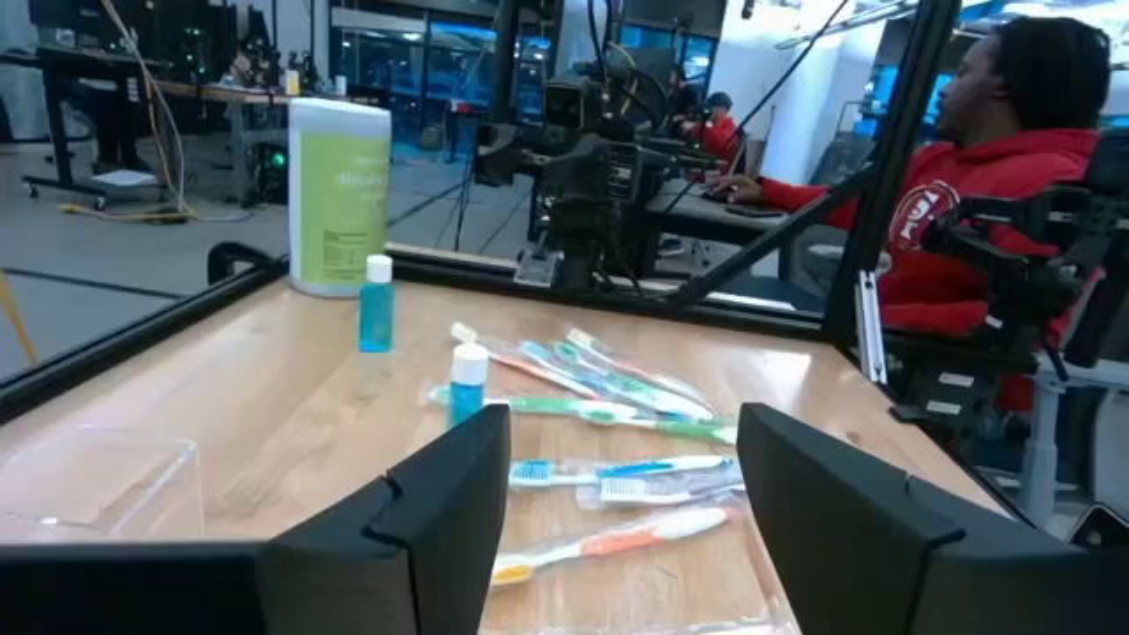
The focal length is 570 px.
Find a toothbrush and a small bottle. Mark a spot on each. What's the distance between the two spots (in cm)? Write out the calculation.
Toothbrush: pixel (676, 526), depth ≈ 36.5 cm
Small bottle: pixel (378, 291), depth ≈ 52.7 cm
Offset across the image ≈ 29.2 cm
Depth offset = 52.7 - 36.5 = 16.2 cm
Straight-line distance = sqrt(offset across the image^2 + depth offset^2) = sqrt(29.2^2 + 16.2^2) = 33.4 cm
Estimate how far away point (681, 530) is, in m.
0.363
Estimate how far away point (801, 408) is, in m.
0.567
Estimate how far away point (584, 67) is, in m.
0.637
